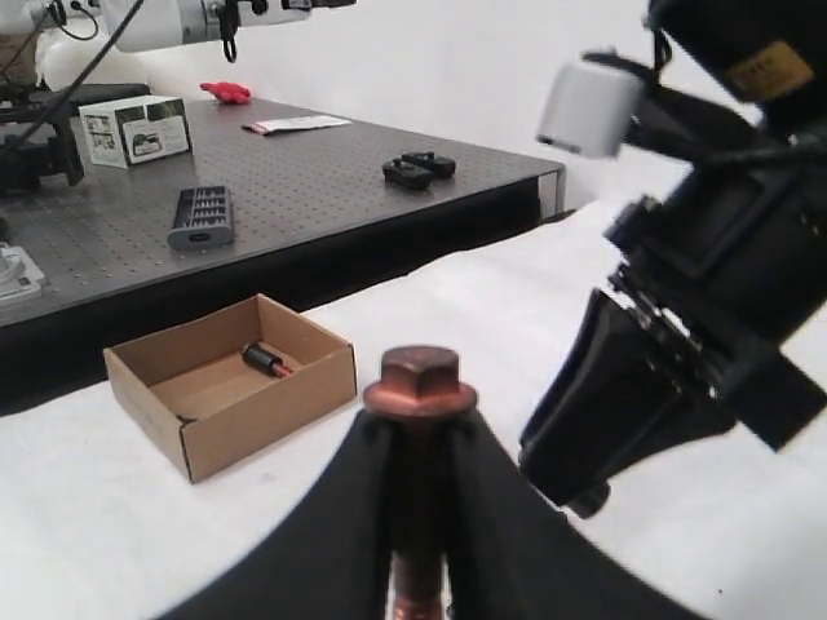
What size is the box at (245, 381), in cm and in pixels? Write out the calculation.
True size ≈ 17.0 cm
Endpoints: (136, 421), (350, 345)
Size in pixels = √((350 − 136)² + (421 − 345)²) = 227 px
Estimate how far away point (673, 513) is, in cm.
40.4
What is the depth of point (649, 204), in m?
0.207
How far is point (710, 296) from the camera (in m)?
0.188
